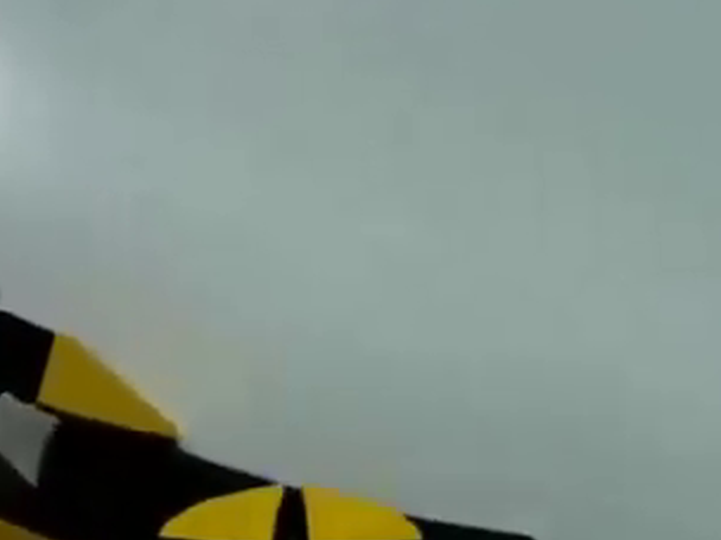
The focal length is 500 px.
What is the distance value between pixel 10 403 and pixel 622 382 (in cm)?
21.2

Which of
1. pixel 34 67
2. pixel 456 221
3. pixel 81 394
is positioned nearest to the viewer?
pixel 81 394

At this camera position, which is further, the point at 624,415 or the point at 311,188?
the point at 311,188

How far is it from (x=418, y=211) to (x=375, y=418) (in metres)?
0.072

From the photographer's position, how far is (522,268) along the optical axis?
161 millimetres

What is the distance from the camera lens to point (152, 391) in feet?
0.501

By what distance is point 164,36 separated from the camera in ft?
0.781

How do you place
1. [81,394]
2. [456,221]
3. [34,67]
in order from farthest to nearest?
[34,67]
[456,221]
[81,394]

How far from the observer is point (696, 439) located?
0.129 metres

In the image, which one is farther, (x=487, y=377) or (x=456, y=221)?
(x=456, y=221)

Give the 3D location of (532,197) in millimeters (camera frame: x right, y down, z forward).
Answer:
(62, -25, 172)

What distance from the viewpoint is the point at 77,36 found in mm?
254

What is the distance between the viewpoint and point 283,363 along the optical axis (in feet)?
0.506

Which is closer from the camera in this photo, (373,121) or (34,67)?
(373,121)

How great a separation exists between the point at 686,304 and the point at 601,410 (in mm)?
51

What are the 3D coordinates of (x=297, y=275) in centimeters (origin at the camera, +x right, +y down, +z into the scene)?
(-2.1, 0.2, 16.7)

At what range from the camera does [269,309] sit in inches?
6.40

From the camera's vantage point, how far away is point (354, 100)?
200mm

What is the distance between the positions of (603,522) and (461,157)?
0.135 metres

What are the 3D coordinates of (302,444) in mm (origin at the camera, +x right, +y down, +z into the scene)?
(-16, 52, 142)

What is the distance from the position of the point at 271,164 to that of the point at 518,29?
0.447 ft

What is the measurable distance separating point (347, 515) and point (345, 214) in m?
0.110

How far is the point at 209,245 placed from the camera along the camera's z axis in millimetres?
175
